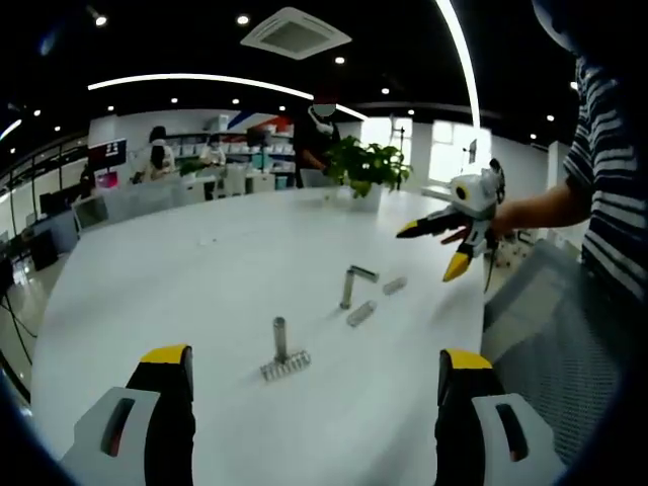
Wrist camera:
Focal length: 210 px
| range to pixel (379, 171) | 804 mm |
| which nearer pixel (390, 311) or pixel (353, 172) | pixel (390, 311) |
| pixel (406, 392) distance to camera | 169 mm |
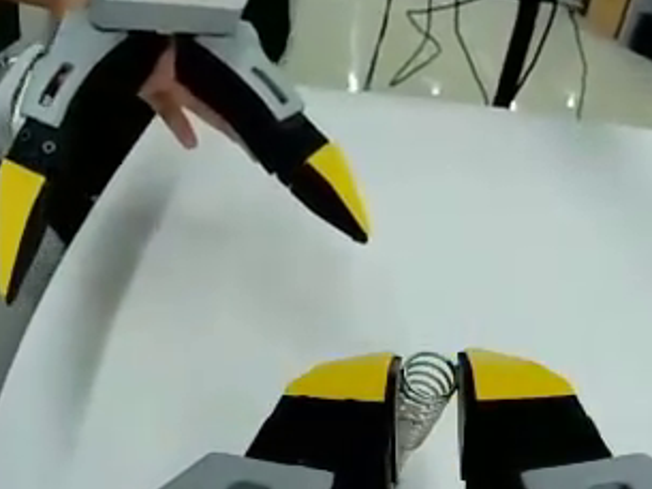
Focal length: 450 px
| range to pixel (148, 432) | 196 mm |
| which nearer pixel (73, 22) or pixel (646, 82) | pixel (73, 22) |
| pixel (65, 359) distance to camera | 216 mm |
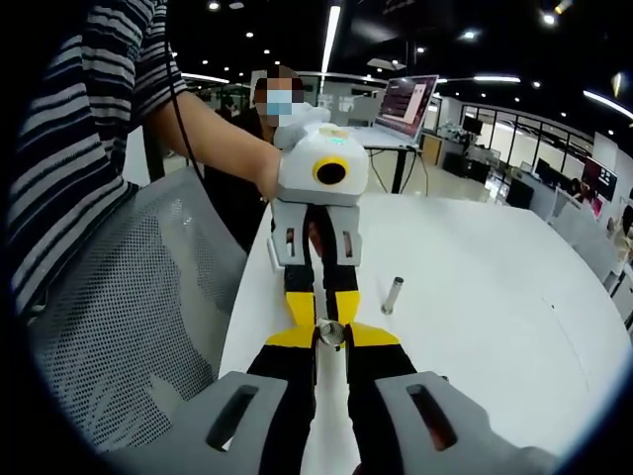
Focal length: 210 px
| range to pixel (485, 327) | 220 mm |
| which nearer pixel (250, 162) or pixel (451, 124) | pixel (250, 162) |
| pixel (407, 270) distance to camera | 328 mm |
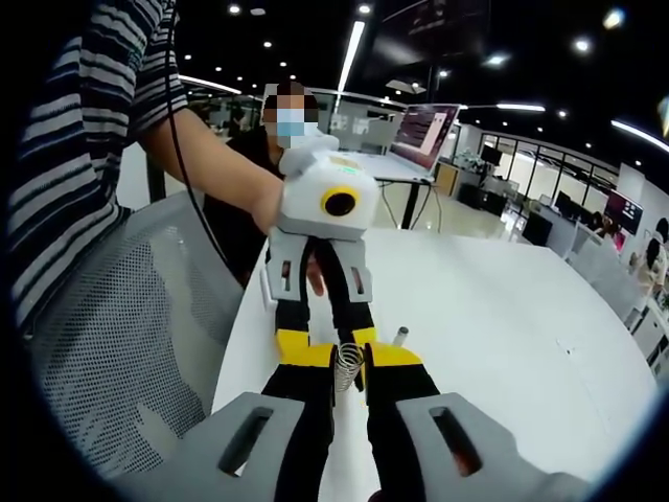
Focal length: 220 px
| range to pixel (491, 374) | 223 mm |
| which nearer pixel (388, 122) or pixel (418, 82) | pixel (418, 82) |
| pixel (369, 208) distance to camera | 171 mm |
